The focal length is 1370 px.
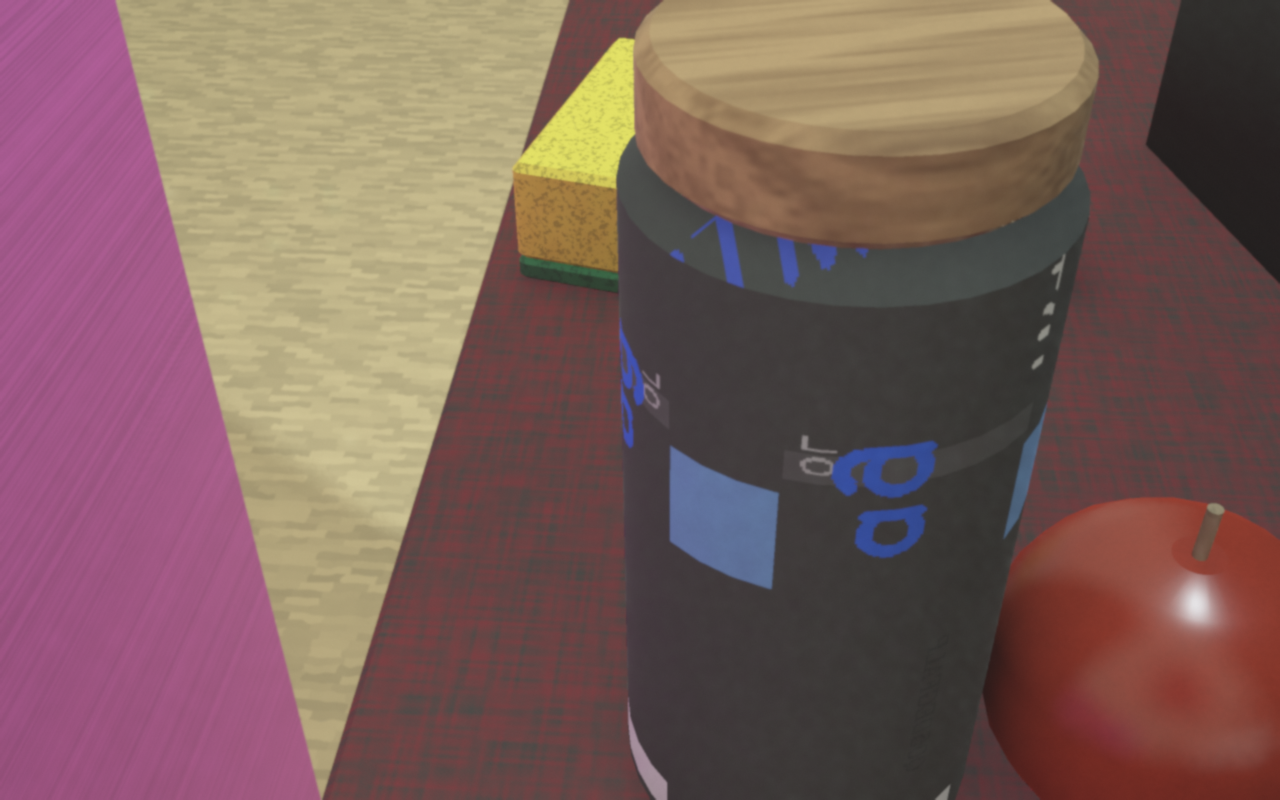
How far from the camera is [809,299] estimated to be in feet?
0.518

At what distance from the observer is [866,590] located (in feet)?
0.611

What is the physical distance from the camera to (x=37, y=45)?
521 mm

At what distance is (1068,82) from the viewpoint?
0.157 metres

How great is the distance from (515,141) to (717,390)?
2.151 meters

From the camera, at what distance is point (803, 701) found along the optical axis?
0.201 metres

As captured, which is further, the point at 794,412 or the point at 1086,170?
the point at 1086,170

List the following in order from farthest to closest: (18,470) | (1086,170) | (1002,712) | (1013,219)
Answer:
(18,470) > (1086,170) > (1002,712) > (1013,219)

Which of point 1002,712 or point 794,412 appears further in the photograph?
point 1002,712

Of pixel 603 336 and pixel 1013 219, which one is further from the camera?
pixel 603 336

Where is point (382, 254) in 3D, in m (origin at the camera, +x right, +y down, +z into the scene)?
(-0.376, -0.212, 2.001)

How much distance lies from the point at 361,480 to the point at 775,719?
4.769ft

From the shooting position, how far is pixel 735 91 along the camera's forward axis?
0.511ft

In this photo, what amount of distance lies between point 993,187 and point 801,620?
0.068 m

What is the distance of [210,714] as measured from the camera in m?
0.727

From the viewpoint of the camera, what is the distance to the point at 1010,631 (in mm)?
227

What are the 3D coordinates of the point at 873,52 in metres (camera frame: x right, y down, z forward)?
(0.028, -0.041, 0.163)

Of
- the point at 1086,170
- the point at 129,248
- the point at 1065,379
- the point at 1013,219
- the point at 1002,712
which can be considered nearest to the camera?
the point at 1013,219

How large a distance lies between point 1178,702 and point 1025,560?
0.037 m

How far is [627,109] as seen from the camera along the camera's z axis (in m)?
0.385

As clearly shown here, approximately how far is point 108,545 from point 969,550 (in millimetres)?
497

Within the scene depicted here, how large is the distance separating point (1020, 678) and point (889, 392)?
0.265 feet

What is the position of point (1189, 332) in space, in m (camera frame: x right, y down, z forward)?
(0.144, -0.018, 0.360)
